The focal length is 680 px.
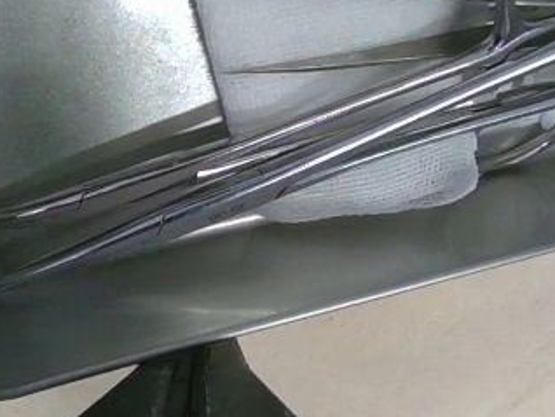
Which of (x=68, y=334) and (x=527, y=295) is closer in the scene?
(x=68, y=334)

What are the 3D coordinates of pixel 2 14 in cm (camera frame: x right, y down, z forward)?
(-4.1, -2.9, 9.9)

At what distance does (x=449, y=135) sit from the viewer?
129mm

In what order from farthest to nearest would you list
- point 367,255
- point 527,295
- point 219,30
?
point 527,295
point 367,255
point 219,30

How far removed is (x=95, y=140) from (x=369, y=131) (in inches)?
1.90

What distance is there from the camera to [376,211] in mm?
135

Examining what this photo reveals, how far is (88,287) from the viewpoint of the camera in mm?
123

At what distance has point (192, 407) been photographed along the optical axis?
0.093 m

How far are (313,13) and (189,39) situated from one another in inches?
0.82

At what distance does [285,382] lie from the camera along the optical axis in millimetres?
174

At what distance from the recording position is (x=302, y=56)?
0.380 feet

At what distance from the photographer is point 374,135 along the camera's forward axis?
0.402ft

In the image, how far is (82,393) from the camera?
151mm

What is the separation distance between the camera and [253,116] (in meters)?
0.120

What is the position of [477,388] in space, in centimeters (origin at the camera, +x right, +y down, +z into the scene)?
(6.0, 5.4, 20.8)

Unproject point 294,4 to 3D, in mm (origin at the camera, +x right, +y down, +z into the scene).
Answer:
(3, -33, 110)

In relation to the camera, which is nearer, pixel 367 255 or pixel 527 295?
pixel 367 255

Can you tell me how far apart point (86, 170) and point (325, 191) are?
4.4 centimetres

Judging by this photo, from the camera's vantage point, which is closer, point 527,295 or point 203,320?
point 203,320

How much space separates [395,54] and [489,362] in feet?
0.380

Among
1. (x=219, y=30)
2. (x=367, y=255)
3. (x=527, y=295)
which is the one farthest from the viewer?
(x=527, y=295)

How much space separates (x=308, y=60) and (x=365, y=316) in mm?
76

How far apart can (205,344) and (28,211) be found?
3.9 cm
